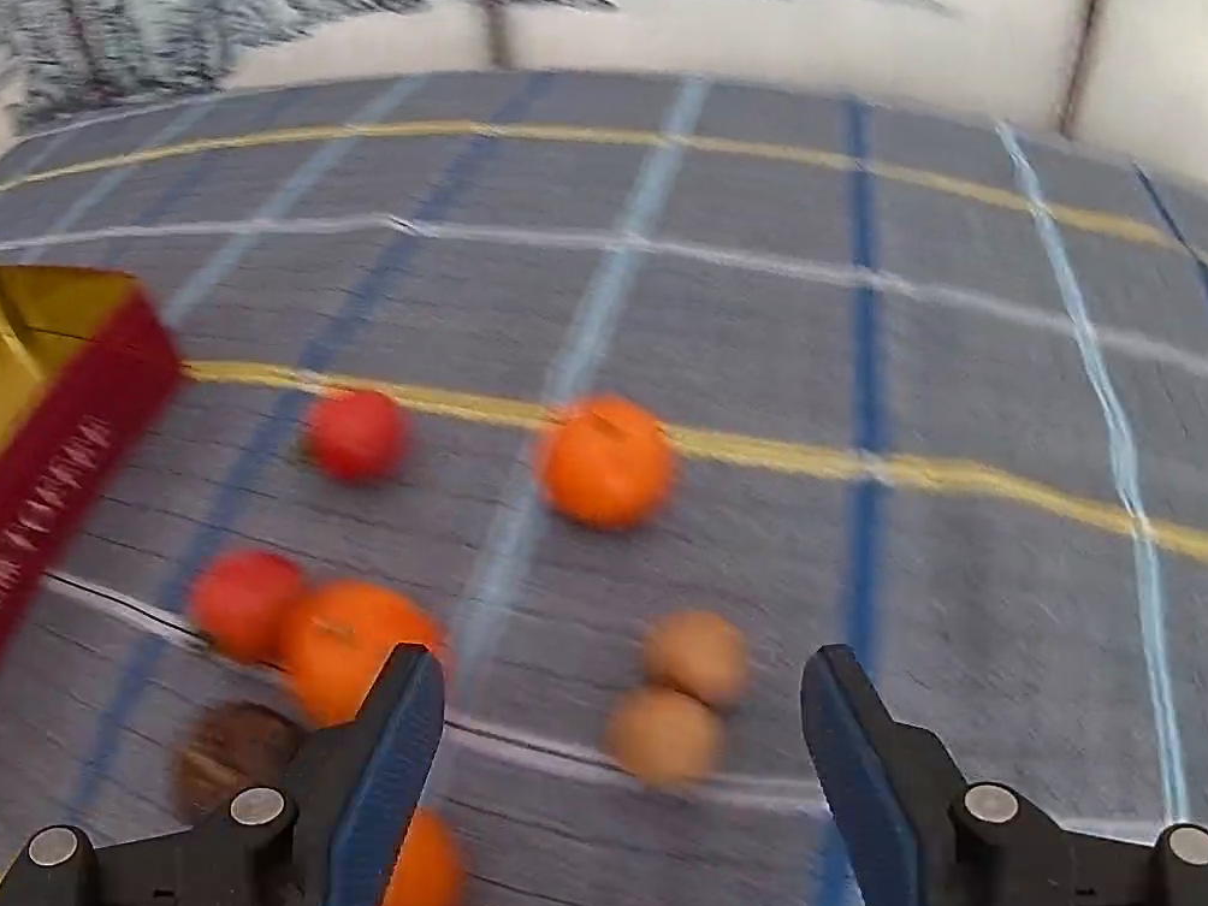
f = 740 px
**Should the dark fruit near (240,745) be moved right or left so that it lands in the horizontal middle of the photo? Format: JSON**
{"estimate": "right"}

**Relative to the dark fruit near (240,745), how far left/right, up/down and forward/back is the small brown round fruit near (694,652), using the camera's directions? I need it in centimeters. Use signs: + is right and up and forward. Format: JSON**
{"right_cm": 11.0, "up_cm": 2.3, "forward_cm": 2.0}

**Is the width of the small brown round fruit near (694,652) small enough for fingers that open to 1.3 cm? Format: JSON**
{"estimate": false}

